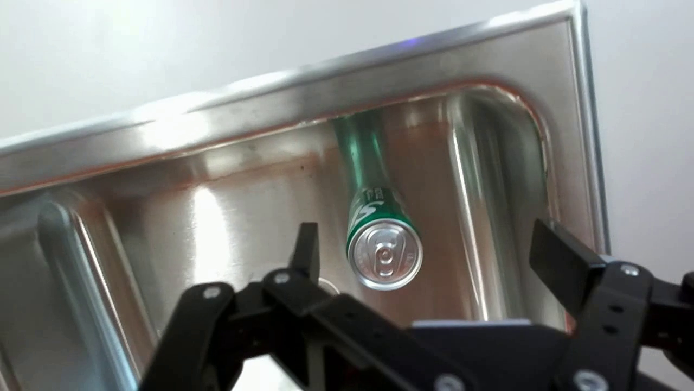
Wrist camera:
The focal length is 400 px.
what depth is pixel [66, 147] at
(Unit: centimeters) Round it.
25cm.
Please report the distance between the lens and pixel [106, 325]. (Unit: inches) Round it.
13in.
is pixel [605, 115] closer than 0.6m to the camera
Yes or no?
Yes.
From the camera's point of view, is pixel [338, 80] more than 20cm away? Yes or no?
Yes.
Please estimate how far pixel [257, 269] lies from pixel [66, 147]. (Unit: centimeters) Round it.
17cm.
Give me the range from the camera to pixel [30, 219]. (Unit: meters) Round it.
0.30m.
